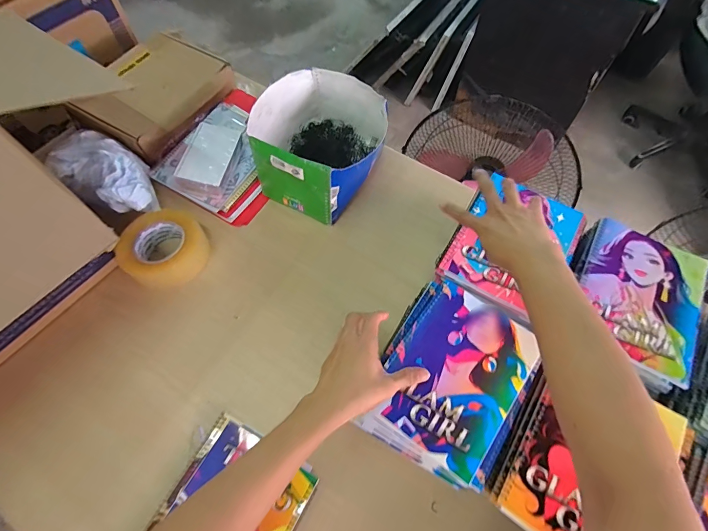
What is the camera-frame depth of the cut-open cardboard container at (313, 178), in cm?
70.3
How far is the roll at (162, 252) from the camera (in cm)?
61.8
